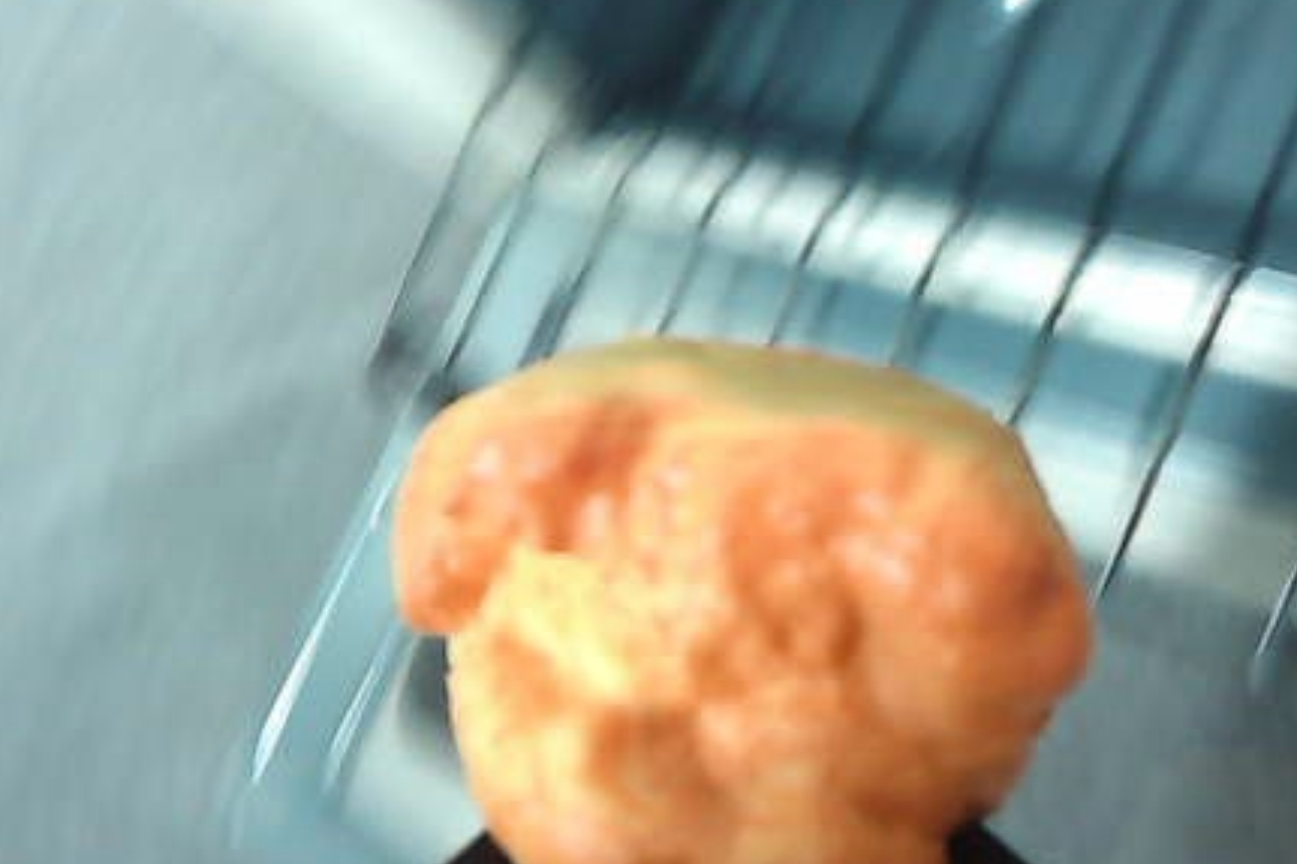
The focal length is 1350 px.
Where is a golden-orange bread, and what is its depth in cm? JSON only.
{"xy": [756, 600], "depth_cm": 8.6}
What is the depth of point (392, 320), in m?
0.400
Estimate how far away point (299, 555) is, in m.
0.391
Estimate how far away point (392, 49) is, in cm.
28.2
